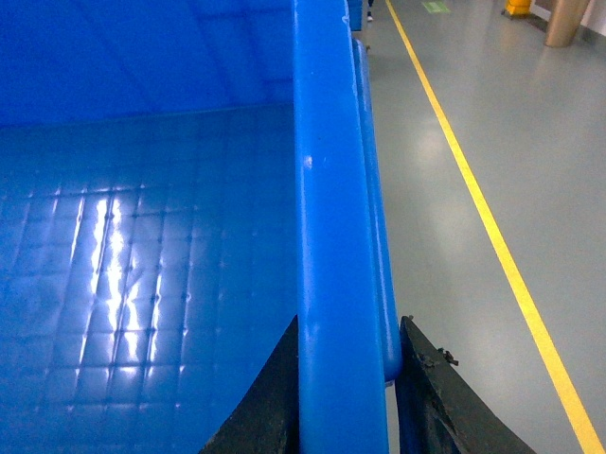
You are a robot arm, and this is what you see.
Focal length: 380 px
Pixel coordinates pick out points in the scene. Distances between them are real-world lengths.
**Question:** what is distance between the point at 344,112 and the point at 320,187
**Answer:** 2.1 centimetres

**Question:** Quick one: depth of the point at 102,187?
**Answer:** 27.7 centimetres

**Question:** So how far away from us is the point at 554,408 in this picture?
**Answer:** 107.2 centimetres

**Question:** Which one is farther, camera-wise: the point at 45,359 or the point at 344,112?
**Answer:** the point at 45,359

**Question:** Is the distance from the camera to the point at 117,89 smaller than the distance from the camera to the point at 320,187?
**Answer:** nope

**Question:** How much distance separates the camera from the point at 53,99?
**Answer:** 28.5 centimetres

